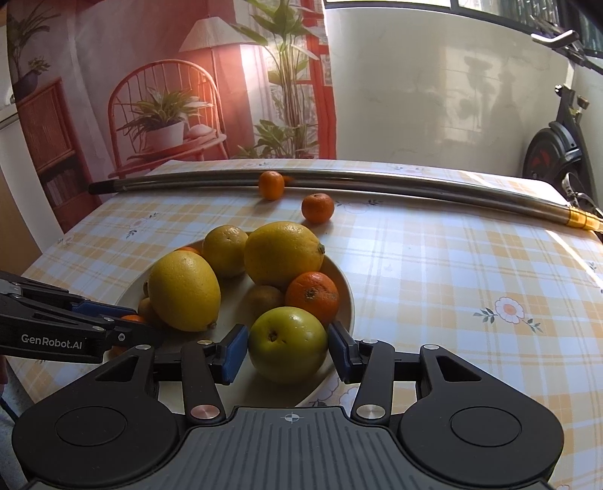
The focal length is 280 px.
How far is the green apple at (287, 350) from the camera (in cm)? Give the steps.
Physical size ≈ 4.0 cm
Edges: (287, 306), (287, 384)
Apparent size = 384 - 306 = 78 px
Distance = focal length * physical size / apparent size = 280 * 4.0 / 78 = 14.4 cm
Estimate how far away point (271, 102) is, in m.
0.975
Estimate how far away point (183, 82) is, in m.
0.788
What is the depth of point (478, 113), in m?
1.005
